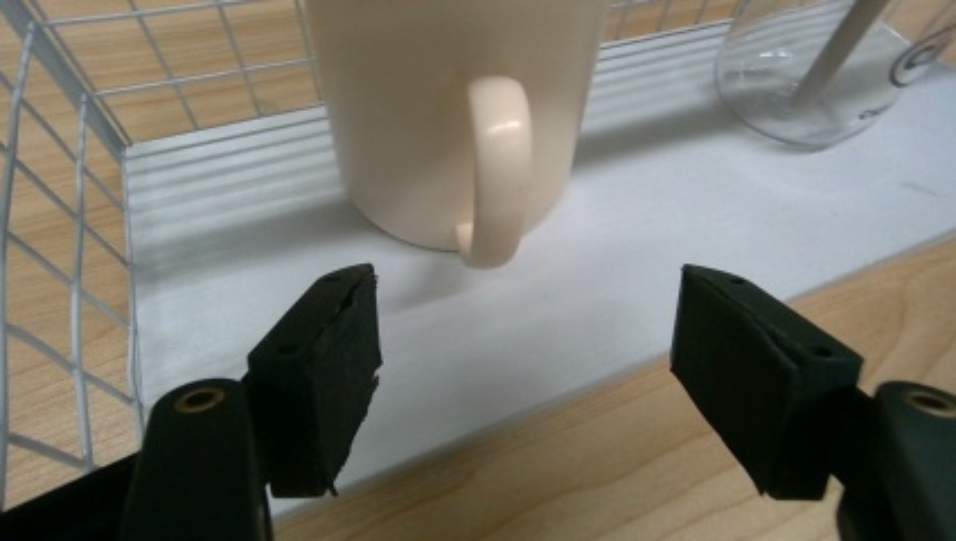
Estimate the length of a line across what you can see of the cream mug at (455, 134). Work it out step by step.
True size ≈ 7.4 cm
Edges: (332, 134), (578, 134)
Size in the image = 578 - 332 = 246 px
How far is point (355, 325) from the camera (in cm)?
8.7
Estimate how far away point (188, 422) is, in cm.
6.1
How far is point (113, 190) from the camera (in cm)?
19.7
